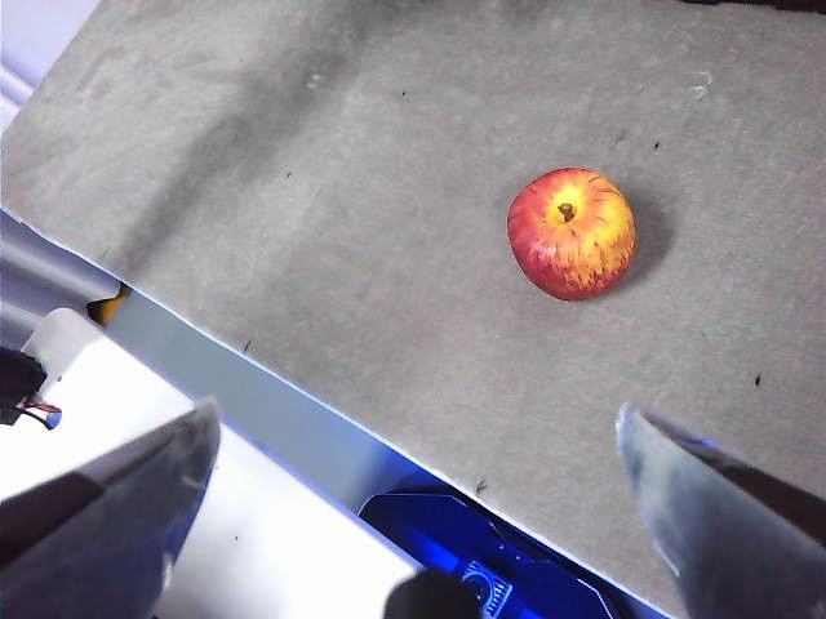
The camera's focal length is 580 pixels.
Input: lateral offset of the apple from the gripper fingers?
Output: 0.081 m to the right.
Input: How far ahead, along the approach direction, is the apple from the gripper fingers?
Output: 0.191 m.
